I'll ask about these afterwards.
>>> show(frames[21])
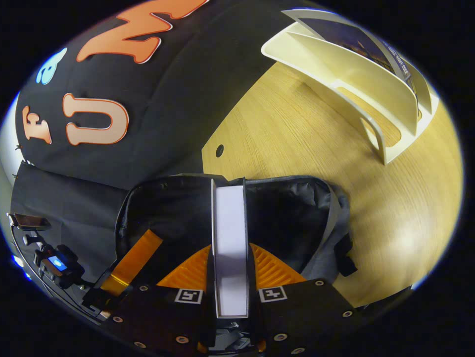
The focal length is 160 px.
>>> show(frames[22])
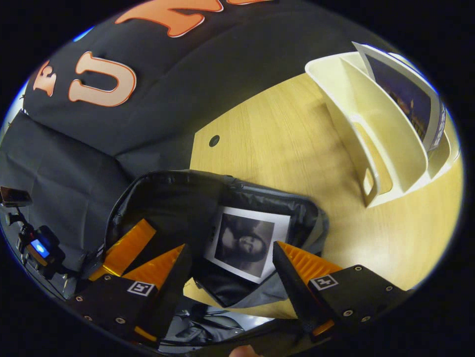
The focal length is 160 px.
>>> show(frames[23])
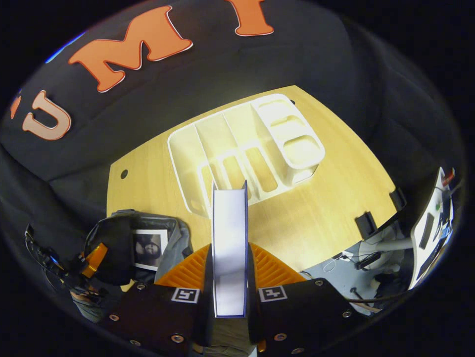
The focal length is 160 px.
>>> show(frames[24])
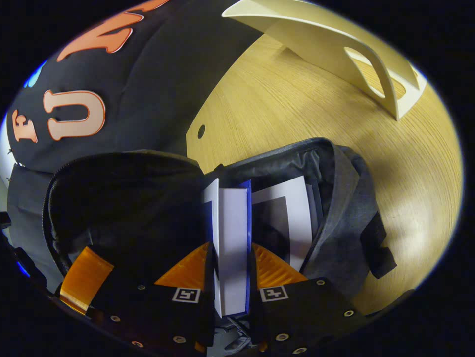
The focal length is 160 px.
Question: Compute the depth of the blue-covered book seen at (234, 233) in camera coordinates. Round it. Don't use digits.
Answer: Thirteen centimetres

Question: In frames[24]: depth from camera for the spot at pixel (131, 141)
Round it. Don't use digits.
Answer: Fifty-nine centimetres

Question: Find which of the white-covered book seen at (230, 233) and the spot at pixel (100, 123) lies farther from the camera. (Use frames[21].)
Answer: The spot at pixel (100, 123)

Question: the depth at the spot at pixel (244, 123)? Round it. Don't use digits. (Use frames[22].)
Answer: Fifty-three centimetres

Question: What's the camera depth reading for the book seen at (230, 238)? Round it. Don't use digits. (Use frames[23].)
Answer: Thirteen centimetres

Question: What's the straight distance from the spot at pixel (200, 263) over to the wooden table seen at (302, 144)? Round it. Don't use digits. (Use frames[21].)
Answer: Thirty-two centimetres

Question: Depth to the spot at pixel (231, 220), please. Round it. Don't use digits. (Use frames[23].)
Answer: Fourteen centimetres

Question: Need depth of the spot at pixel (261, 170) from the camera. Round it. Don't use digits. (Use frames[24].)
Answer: Twenty-three centimetres

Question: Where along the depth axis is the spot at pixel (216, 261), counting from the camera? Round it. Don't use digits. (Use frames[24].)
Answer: Twelve centimetres

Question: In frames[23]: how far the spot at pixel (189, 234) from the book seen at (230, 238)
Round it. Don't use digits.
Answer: Thirty-seven centimetres

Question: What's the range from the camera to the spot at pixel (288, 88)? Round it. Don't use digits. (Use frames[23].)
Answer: Sixty-three centimetres

